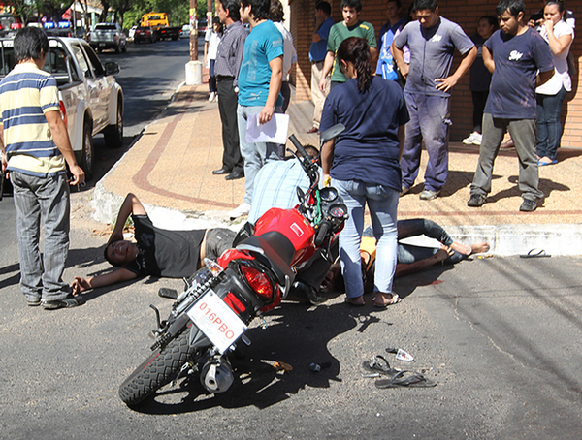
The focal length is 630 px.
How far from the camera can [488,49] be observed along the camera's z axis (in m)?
6.67

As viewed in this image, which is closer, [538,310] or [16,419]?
[16,419]

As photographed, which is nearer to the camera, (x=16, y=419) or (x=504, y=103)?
(x=16, y=419)

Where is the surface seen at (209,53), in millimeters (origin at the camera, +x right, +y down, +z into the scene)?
(-1862, -3780, 14211)

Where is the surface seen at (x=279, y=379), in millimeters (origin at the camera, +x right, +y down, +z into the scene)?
(-68, 969, 3797)

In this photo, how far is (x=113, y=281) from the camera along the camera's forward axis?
17.7ft

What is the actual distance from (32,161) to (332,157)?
229cm

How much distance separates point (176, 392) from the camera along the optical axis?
3641mm

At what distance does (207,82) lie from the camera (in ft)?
77.9

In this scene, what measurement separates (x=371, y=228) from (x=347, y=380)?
2148mm

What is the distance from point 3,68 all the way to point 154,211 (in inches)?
172

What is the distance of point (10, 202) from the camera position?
8.45 metres

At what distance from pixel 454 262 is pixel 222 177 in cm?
355

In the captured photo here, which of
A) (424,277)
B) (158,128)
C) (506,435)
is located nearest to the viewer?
(506,435)

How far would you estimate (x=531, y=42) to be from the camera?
622cm

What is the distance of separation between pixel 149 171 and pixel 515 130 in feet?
16.0

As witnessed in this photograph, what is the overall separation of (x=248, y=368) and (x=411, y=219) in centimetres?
233

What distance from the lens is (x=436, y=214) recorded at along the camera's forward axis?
6.55 m

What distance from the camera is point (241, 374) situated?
3.86 m

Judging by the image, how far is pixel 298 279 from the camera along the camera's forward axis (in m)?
4.55

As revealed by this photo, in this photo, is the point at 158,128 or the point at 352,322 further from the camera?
the point at 158,128

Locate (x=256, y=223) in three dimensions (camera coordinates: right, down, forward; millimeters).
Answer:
(-219, 22, 3971)

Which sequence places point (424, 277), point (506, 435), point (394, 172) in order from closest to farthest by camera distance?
1. point (506, 435)
2. point (394, 172)
3. point (424, 277)
